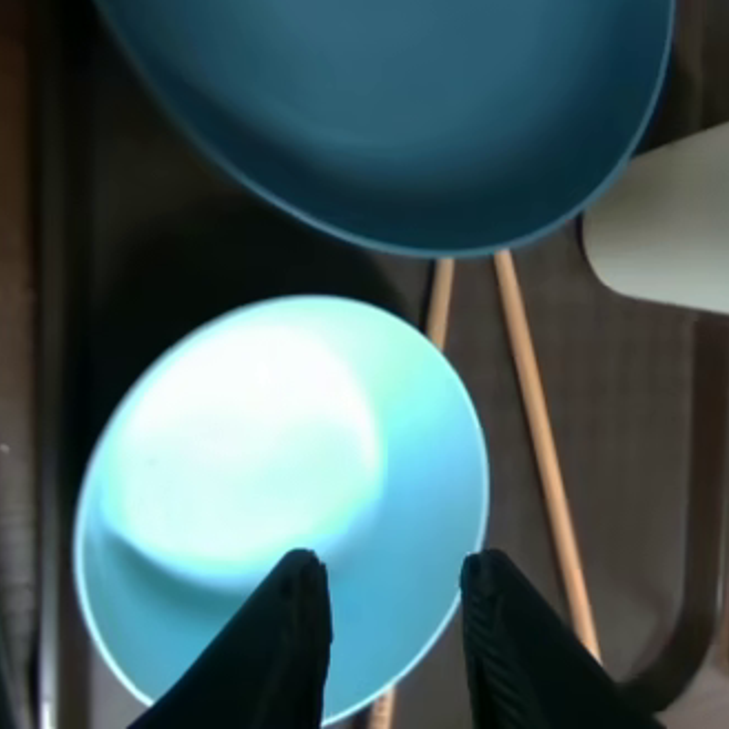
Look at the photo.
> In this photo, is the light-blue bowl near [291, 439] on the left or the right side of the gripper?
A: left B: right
A
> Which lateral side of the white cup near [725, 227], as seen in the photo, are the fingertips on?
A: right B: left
B
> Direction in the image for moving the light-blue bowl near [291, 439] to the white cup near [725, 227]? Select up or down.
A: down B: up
B
